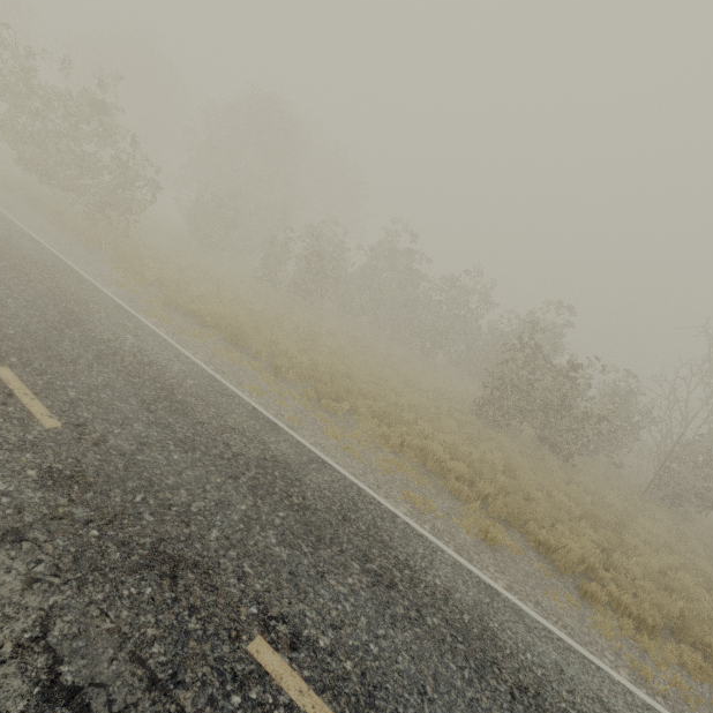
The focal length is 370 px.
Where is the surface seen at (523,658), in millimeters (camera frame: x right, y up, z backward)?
(2117, -3824, -4714)

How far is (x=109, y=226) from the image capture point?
17.0 m

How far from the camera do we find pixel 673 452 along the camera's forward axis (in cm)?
1731

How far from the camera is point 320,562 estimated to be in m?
4.57

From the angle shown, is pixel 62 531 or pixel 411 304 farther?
pixel 411 304

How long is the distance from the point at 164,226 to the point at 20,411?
25033mm

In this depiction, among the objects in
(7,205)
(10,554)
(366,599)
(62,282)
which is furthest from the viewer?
(7,205)

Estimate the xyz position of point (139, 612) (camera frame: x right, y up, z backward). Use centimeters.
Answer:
(-184, -216, -317)

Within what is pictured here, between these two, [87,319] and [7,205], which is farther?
[7,205]

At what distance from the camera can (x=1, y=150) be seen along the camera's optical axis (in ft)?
76.8

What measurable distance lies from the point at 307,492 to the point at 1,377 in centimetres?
444

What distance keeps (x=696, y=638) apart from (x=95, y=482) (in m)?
10.7

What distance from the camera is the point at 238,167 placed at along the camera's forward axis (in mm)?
31593

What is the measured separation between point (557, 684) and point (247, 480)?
4703 mm

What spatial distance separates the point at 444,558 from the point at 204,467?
157 inches

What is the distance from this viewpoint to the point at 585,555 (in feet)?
27.0

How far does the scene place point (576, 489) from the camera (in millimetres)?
12090

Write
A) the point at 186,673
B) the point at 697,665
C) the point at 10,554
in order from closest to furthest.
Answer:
the point at 186,673 < the point at 10,554 < the point at 697,665

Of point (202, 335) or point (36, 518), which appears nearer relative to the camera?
point (36, 518)

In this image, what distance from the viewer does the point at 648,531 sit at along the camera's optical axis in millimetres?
11959

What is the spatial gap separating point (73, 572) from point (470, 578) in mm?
5168

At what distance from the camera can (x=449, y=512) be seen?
7763mm

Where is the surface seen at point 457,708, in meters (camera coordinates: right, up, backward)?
(0.99, -3.46, -3.66)
